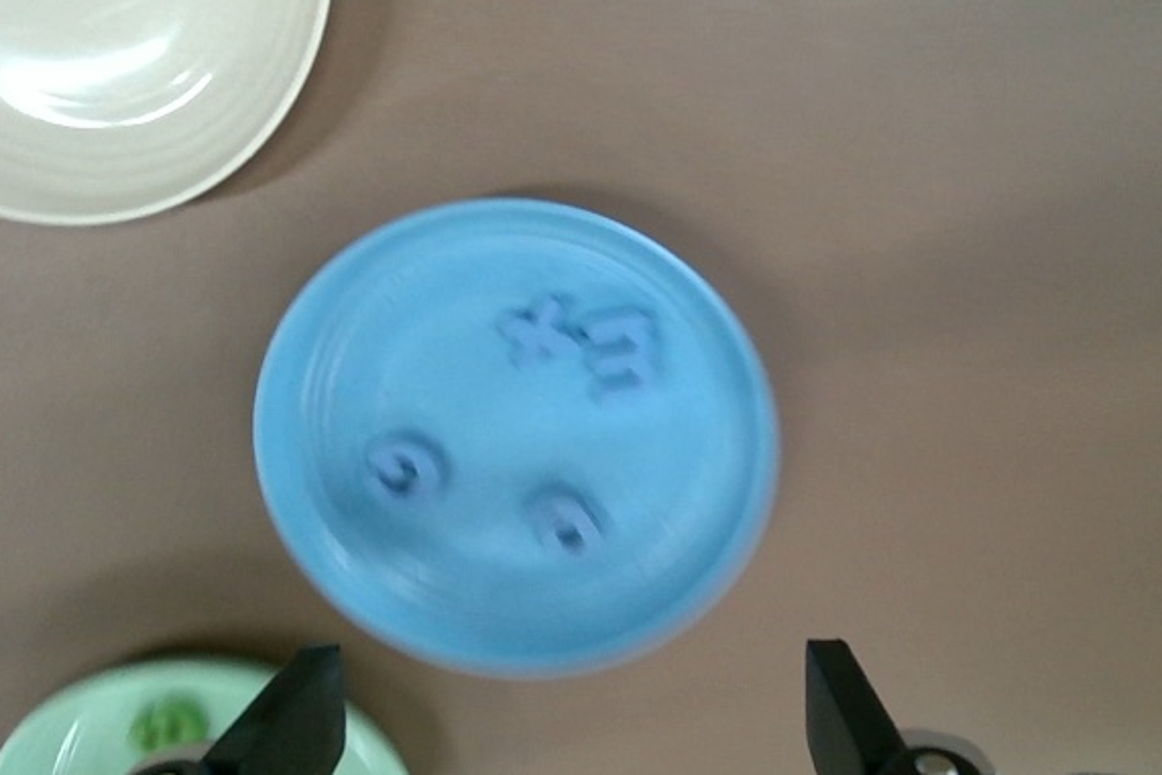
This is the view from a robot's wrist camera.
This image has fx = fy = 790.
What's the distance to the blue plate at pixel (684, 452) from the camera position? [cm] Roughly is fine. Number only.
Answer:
32
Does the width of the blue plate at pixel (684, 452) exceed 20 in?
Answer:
nope
